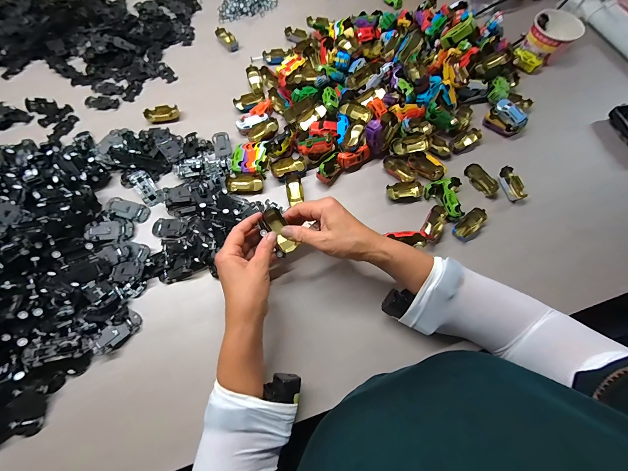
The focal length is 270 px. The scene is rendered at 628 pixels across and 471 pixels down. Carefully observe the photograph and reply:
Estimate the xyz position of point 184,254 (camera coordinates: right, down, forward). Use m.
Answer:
(-0.197, 0.029, 0.410)

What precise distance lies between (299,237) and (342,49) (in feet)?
1.460

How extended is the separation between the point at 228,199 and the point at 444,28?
0.585 metres

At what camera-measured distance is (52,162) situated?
0.446 metres

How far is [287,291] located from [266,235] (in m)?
0.111

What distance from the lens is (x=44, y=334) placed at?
36.7 cm

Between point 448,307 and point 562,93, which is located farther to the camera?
point 562,93

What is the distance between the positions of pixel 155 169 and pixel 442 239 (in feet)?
1.699

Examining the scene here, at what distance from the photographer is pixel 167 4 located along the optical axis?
647 mm

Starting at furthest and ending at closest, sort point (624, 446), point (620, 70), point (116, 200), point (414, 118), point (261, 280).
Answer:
1. point (620, 70)
2. point (414, 118)
3. point (116, 200)
4. point (261, 280)
5. point (624, 446)

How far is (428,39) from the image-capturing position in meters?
0.555

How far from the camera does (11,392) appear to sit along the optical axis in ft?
1.114

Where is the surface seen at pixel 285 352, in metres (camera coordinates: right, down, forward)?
(-0.041, 0.170, 0.388)

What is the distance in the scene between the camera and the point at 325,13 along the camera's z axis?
0.667 meters

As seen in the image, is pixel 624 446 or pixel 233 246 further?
pixel 233 246

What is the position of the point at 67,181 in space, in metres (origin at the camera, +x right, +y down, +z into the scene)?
(-0.402, -0.088, 0.439)

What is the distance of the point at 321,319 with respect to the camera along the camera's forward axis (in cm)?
41.9

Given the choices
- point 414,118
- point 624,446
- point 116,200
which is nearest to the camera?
point 624,446

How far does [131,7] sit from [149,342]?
0.794m

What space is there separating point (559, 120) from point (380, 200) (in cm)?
46.0

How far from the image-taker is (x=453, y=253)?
0.446 metres

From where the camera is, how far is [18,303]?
357 millimetres

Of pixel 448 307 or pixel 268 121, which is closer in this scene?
pixel 448 307
